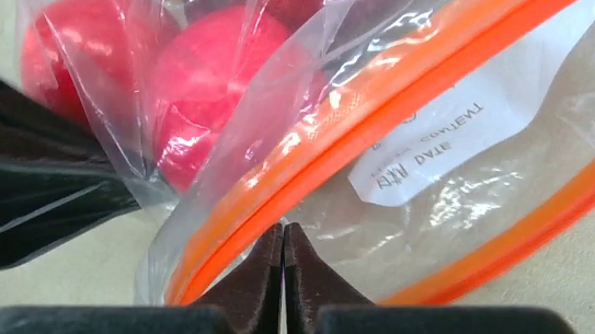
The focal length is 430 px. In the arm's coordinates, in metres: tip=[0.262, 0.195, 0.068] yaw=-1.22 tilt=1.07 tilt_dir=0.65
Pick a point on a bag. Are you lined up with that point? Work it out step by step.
Bag: pixel (450, 48)
Spot straight below the gripper: (283, 232)
Offset right in the image ≈ 0.064 m
Offset up in the image ≈ 0.037 m
Image right, in the arm's axes = (cos(yaw), sin(yaw)) = (cos(-1.22), sin(-1.22)) = (0.344, -0.939)
Image up, in the arm's axes = (-sin(yaw), cos(yaw)) = (0.939, 0.344)
Move = offset right × image right + offset up × image up = 0.064 × (0.344, -0.939) + 0.037 × (0.939, 0.344) = (0.057, -0.047) m
Target = tip + move = (0.262, 0.195) + (0.057, -0.047) = (0.319, 0.148) m
Length of the move = √(0.057² + (-0.047)²) = 0.074 m
Lined up (within 0.02 m)? 0.074 ≥ 0.02, so no
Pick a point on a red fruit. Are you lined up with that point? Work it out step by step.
Red fruit: pixel (90, 22)
Spot straight below the gripper: (283, 232)
Offset right in the image ≈ -0.083 m
Offset up in the image ≈ 0.089 m
Image right, in the arm's axes = (cos(yaw), sin(yaw)) = (cos(-1.22), sin(-1.22)) = (0.344, -0.939)
Image up, in the arm's axes = (-sin(yaw), cos(yaw)) = (0.939, 0.344)
Move = offset right × image right + offset up × image up = -0.083 × (0.344, -0.939) + 0.089 × (0.939, 0.344) = (0.055, 0.109) m
Target = tip + move = (0.262, 0.195) + (0.055, 0.109) = (0.317, 0.304) m
Length of the move = √(0.055² + 0.109²) = 0.122 m
Lined up (within 0.02 m)? 0.122 ≥ 0.02, so no
